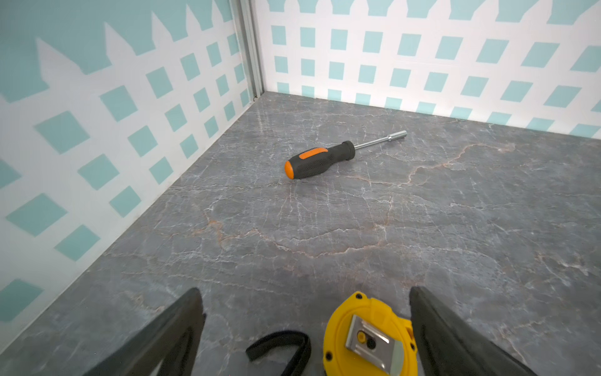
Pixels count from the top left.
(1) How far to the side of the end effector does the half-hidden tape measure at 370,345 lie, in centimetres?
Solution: right by 4.2
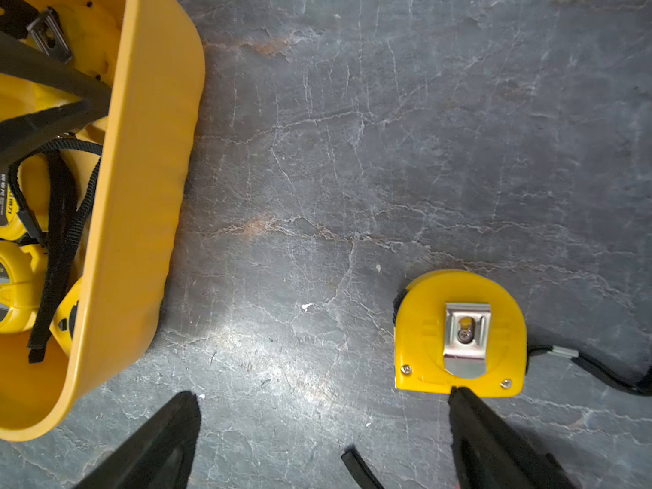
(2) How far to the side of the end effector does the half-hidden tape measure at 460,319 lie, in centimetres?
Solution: right by 6.2
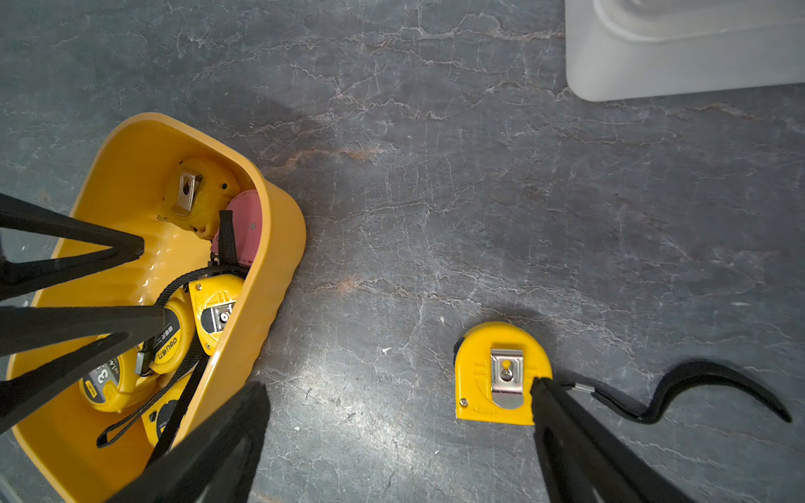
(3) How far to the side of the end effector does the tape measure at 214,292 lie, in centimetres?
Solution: left by 14.3
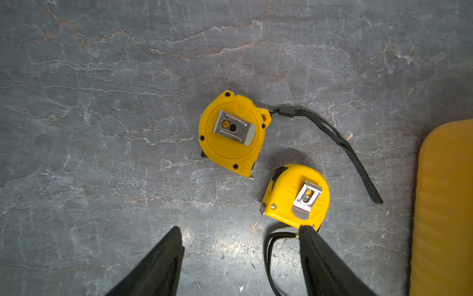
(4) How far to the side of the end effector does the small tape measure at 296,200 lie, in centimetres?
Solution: right by 5.3
